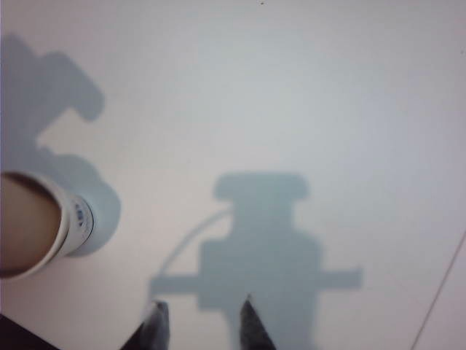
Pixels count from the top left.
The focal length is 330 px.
The TCP must translate sideways to align with the cups at (73, 219), by 114 mm to the left.
The cups at (73, 219) lies ahead of the gripper tips, along the gripper axis, by 127 mm.
